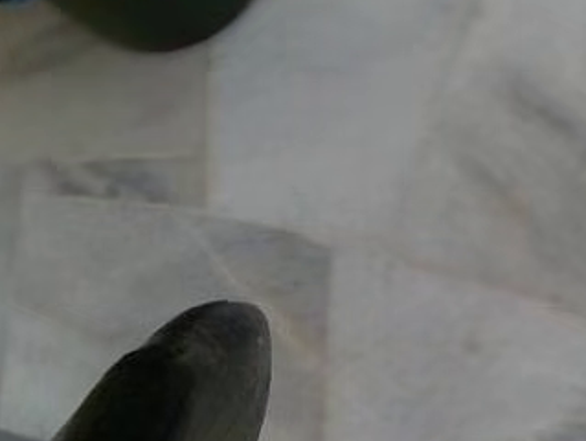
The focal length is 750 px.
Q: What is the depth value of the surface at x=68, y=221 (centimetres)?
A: 78.3
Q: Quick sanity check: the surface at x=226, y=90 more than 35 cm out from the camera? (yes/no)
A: yes
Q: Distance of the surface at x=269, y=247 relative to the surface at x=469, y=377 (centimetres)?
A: 21.8
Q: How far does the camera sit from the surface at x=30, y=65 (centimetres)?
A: 85.9
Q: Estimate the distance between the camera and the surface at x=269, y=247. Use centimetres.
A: 70.0
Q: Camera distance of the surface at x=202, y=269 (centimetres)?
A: 71.6
